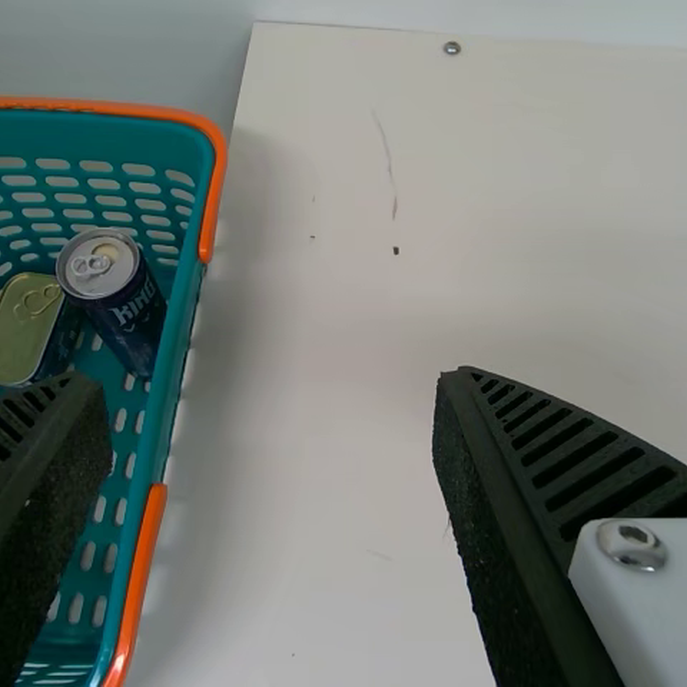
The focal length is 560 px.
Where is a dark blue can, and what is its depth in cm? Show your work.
Location: (103, 275)
Endpoints: (93, 322), (150, 275)
Apparent span = √((150 - 93)² + (322 - 275)²) = 74 px
True span ≈ 5.0 cm
Depth = focal length · true span / apparent span = 560 · 5.0 / 74 = 37.8 cm
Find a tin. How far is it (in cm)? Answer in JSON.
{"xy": [27, 342], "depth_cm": 44.7}
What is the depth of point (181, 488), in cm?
31.9
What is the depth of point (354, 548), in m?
0.30
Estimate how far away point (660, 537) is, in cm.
6.6
